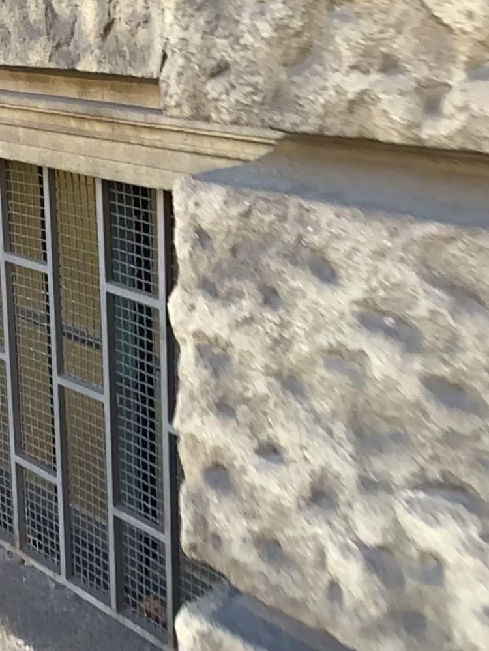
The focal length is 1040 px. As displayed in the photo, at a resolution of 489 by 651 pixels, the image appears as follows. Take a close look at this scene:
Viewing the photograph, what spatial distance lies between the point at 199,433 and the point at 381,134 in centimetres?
43

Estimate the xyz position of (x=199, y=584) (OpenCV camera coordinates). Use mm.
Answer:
(-86, 494, 2057)

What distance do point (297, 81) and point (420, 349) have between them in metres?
0.26

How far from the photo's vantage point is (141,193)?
2.01m

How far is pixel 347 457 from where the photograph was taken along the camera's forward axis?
0.99 m

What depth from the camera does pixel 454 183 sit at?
90 centimetres

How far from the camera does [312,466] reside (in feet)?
3.36

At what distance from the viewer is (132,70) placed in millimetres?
1575

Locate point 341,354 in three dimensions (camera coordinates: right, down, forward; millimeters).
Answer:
(89, 26, 963)

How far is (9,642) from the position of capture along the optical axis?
229 centimetres

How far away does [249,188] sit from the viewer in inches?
39.4

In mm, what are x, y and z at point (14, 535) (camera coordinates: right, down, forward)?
(-553, 501, 2539)

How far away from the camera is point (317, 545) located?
3.44ft

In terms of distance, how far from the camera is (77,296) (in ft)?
7.06
